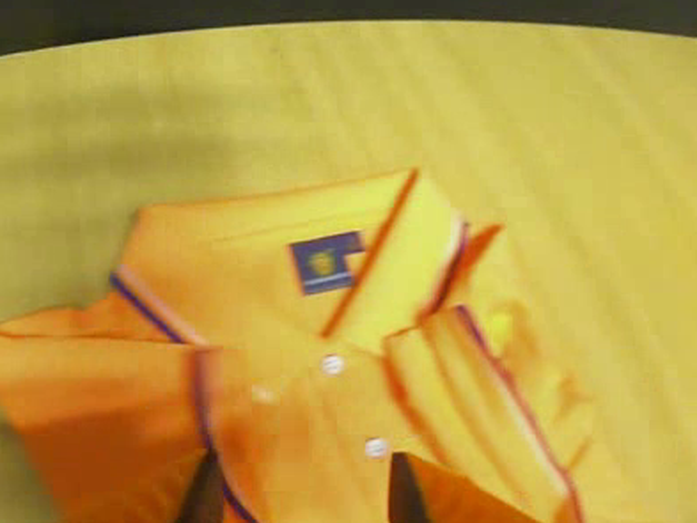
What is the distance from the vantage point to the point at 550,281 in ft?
1.024

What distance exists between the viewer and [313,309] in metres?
0.266

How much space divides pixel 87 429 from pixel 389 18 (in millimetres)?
371

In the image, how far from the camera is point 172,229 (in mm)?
269

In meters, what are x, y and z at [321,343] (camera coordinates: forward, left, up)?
(0.256, 0.012, -0.042)

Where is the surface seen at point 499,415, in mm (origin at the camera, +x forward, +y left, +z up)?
(243, -69, -80)

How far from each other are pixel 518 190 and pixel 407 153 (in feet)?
0.247

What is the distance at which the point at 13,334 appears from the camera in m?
0.229

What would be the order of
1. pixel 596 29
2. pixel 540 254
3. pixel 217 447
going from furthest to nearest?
pixel 596 29, pixel 540 254, pixel 217 447

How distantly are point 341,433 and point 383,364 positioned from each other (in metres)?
0.041

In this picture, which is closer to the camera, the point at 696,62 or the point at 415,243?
the point at 415,243

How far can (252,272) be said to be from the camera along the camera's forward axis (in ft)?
0.877

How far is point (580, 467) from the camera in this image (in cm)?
25.4

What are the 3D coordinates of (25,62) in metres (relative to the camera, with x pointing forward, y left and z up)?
(0.298, 0.205, 0.143)

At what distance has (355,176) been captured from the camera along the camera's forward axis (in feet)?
1.026

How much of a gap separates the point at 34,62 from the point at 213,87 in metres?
0.122

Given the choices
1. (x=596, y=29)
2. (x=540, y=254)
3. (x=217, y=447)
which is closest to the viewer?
(x=217, y=447)

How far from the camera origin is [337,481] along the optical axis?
0.230 m

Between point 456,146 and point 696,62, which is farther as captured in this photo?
point 696,62

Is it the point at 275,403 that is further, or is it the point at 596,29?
the point at 596,29

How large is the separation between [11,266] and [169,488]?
0.180m

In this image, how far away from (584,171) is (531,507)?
251 millimetres

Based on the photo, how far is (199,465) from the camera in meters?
0.144
